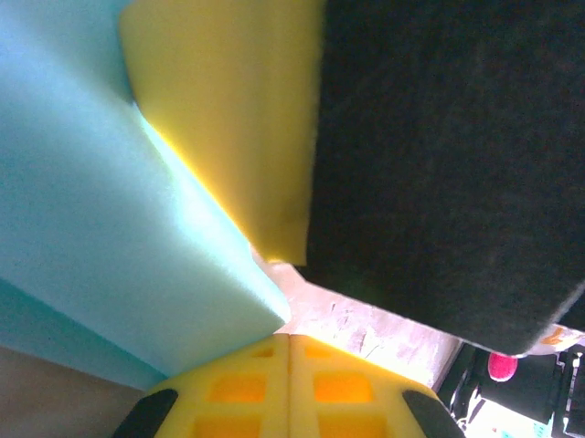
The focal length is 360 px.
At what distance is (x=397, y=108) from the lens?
3.0 centimetres

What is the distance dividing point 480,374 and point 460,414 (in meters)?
0.04

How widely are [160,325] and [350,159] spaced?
49mm

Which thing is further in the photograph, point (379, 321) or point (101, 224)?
point (379, 321)

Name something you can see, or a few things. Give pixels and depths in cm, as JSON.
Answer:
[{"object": "sheet", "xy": [92, 182], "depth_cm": 5.1}]

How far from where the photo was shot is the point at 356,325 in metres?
0.14

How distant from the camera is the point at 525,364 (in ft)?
1.03

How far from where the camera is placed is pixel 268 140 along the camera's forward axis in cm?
3.5

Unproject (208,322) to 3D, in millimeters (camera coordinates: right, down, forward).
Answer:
(-16, 20, 72)

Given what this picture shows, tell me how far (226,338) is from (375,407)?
0.03 meters

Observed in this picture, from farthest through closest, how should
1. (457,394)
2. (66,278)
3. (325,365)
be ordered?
(457,394), (325,365), (66,278)

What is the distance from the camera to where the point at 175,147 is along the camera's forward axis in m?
0.05

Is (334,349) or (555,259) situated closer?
(555,259)

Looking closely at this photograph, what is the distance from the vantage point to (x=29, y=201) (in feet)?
0.15

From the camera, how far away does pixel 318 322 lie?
0.380 feet

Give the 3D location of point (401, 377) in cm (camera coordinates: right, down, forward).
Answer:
(2.2, 3.0, 6.9)

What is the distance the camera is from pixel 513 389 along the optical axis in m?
0.31

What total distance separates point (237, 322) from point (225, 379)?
1.2 centimetres
